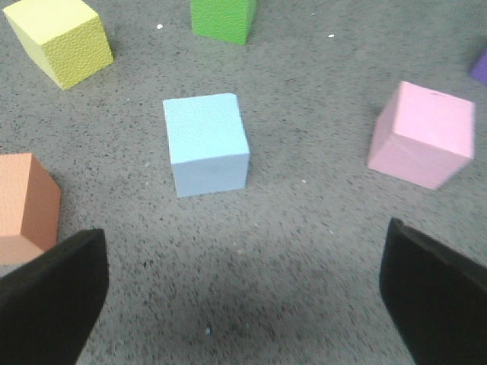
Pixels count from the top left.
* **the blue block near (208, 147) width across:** 6 centimeters
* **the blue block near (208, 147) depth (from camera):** 28 centimeters
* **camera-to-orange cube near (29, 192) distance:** 26 centimeters
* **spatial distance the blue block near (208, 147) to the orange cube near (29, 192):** 13 centimeters
